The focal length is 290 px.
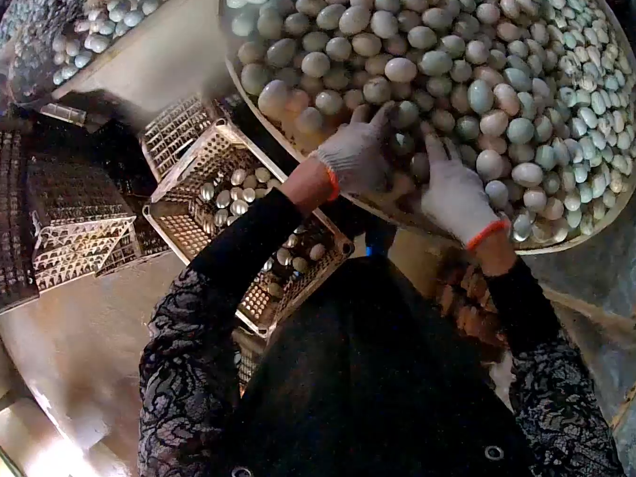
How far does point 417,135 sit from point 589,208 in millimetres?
381

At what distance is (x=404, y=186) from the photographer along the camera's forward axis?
38.6 cm

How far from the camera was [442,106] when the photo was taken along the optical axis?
0.386 m

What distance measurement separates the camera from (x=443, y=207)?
33.9 centimetres

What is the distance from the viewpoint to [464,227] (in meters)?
0.325

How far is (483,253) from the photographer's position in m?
0.320

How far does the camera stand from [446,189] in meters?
0.342

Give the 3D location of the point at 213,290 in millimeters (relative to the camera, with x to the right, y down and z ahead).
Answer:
(-109, 53, 284)

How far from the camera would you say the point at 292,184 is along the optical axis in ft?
1.004

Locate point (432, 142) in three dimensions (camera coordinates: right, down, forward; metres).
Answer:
(0.152, -0.133, 0.356)

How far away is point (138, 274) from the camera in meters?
1.361

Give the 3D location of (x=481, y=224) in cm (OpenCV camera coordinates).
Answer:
(20.2, -2.0, 31.8)

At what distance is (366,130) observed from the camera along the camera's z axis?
345mm

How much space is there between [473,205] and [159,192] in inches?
25.93

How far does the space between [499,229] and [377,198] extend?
169mm

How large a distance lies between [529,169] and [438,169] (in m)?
0.175
